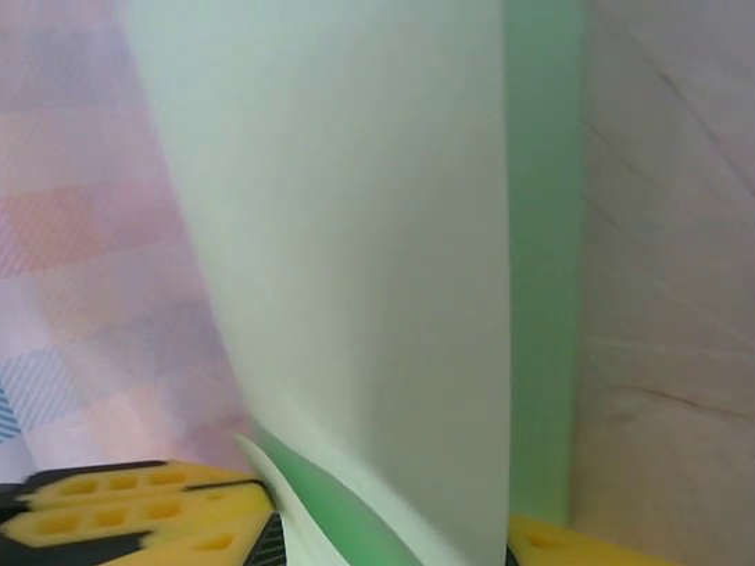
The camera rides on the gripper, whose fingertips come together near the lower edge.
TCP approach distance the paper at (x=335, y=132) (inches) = 1.4
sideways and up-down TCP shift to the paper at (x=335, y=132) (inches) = left: 0.3, up: 2.4
